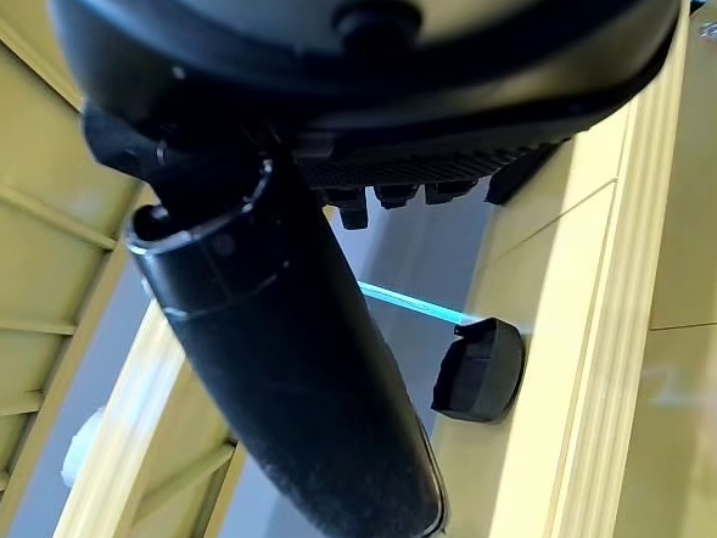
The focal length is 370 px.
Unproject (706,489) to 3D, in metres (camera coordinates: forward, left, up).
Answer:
(0.520, -0.505, -0.320)

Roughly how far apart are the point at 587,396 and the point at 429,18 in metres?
0.381

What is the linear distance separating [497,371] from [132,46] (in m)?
0.475

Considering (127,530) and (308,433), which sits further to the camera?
(127,530)

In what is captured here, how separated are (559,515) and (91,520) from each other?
0.412m

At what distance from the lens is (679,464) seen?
1.903 feet

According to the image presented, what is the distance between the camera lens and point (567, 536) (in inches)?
12.08

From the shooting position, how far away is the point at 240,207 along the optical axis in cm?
5.4

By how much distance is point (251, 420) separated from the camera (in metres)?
0.065

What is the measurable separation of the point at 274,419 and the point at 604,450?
1.215 ft

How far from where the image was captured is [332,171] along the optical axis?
0.068m

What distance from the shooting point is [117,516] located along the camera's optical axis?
0.322 meters

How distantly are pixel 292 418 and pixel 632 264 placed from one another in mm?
408

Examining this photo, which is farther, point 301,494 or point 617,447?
point 617,447

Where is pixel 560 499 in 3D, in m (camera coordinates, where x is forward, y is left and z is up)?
(0.320, -0.177, -0.202)

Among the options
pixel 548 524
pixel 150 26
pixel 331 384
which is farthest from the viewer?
pixel 548 524

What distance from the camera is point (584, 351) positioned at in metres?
0.354

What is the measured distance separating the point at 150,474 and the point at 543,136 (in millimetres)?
426

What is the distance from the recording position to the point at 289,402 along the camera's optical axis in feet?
0.209

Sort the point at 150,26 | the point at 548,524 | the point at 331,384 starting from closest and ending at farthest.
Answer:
1. the point at 150,26
2. the point at 331,384
3. the point at 548,524

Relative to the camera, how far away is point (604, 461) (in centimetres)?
31.9

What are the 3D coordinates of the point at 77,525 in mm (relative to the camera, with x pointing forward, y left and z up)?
(319, 251, -229)

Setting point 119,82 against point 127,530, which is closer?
point 119,82
